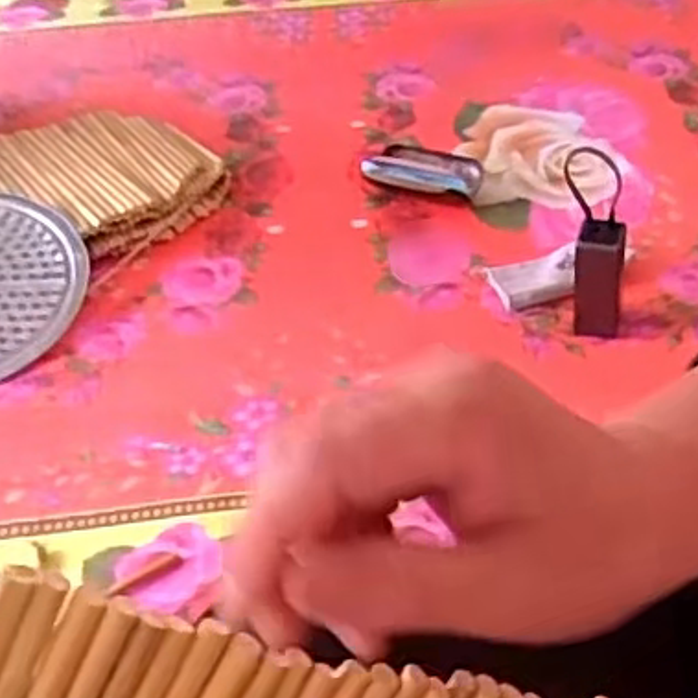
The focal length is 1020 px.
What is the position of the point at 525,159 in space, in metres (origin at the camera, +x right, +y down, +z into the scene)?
(0.264, -0.280, 1.499)

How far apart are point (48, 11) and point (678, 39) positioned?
1200 millimetres

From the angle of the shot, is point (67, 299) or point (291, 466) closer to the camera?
point (291, 466)

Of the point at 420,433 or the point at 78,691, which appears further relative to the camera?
the point at 78,691

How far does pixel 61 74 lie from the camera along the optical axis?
6.059 feet

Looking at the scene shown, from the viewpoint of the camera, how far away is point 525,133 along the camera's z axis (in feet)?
5.064

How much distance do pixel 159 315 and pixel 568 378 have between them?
50.9 centimetres

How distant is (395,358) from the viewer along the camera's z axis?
1.187 meters

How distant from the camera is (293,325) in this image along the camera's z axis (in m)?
1.247

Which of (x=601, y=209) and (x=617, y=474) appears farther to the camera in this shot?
(x=601, y=209)

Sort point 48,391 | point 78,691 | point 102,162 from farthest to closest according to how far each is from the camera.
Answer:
point 102,162, point 48,391, point 78,691

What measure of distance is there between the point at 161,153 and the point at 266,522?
1.359 meters

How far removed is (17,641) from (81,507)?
808mm

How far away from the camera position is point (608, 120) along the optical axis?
154.9 centimetres

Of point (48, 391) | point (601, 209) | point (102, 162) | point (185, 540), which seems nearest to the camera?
point (185, 540)

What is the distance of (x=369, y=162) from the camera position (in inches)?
55.19

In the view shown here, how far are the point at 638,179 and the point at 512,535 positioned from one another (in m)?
1.252

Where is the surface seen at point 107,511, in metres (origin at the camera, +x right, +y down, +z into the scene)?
(-0.230, 0.159, 1.034)

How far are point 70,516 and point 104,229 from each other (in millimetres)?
457

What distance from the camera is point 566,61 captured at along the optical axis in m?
1.684

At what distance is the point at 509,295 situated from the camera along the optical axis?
122.1 cm

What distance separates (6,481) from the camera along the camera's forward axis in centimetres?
109.4

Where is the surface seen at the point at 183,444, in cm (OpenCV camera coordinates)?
(-16.8, 10.1, 110.1)
